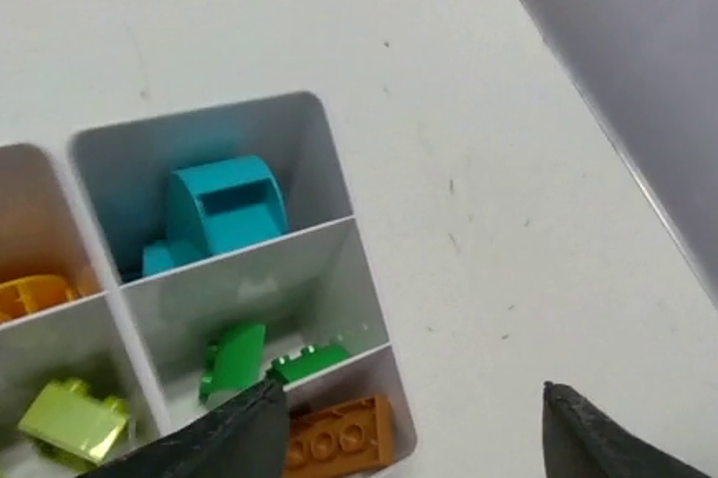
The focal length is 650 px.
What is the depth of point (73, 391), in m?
0.24
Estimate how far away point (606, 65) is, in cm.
56.4
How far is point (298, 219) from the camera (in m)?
0.30
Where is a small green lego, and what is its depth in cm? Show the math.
Position in the image: (75, 427)
Edges: (38, 397), (111, 445)
Apparent size = sqrt((111 - 38)**2 + (445 - 397)**2) = 87 px
Real size ~ 3.1 cm
Depth = focal length * real size / apparent size = 650 * 3.1 / 87 = 23.2 cm
